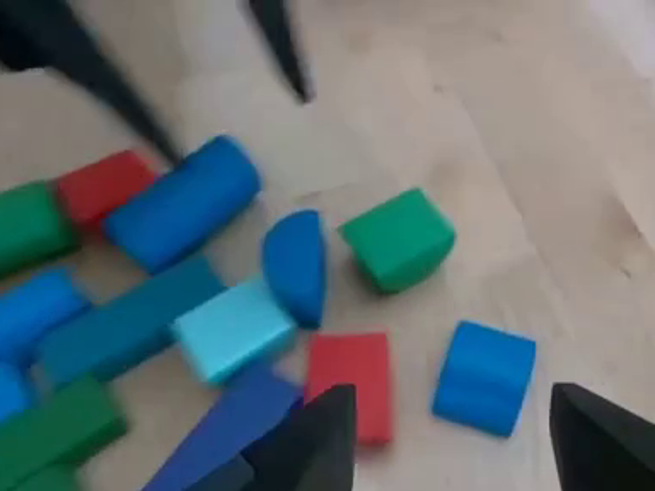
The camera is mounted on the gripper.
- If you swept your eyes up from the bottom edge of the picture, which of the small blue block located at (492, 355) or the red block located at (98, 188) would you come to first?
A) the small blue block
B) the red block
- A
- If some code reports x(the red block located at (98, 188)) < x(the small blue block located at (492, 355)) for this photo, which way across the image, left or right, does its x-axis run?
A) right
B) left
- A
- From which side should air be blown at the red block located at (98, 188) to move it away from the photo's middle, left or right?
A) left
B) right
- B
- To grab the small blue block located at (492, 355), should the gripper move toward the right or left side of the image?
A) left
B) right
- B
